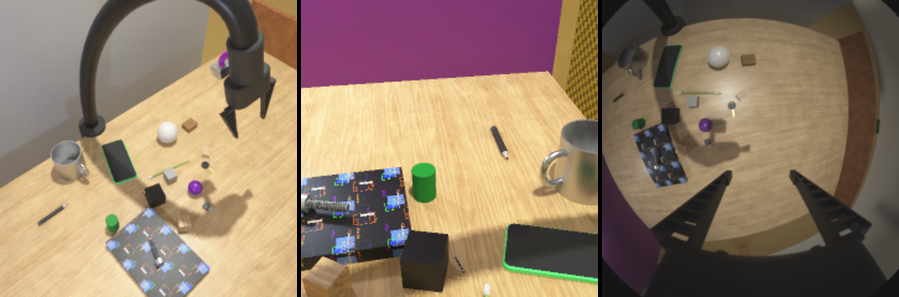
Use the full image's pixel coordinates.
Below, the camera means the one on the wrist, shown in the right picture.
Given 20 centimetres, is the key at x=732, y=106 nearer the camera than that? no
